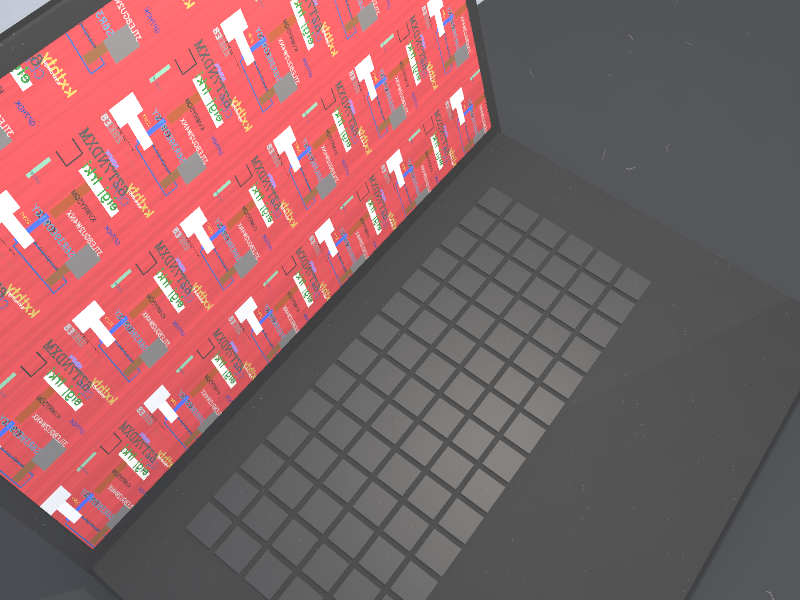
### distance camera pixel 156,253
33.9 cm.

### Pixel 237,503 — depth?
38.9 cm.

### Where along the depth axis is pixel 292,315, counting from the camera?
42.0 cm.

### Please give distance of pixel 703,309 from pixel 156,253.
29.8 cm.

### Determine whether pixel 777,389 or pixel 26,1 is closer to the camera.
Pixel 777,389.

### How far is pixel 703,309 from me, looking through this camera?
45.1 cm.

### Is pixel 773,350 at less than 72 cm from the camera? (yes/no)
Yes.

